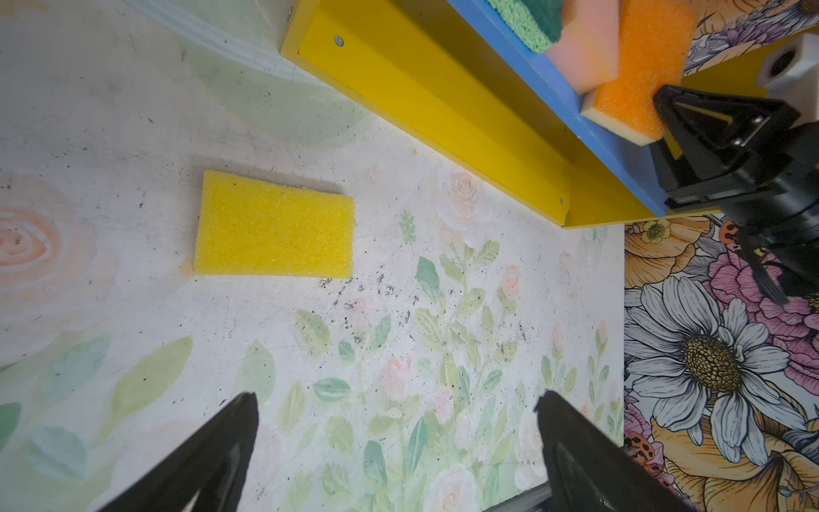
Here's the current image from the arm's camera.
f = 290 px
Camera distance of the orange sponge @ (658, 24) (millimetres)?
250

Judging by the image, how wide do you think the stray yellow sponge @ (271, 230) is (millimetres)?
65

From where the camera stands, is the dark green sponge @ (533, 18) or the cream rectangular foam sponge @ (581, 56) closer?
dark green sponge

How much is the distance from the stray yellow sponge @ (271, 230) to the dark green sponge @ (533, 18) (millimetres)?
229

